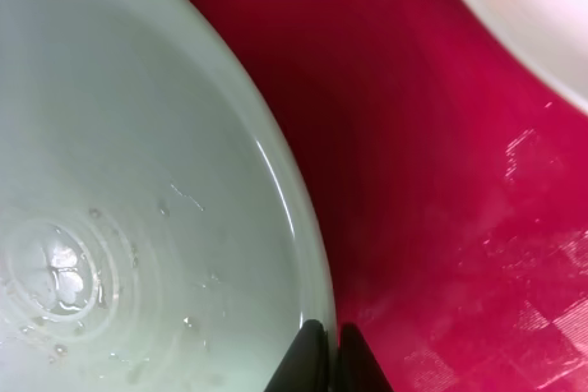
With respect to the gripper, is the white plate at pixel 126,282 located on the left or on the right?
left
Estimate how far from the lens the white plate at pixel 126,282 is. [centimetres]
11.8
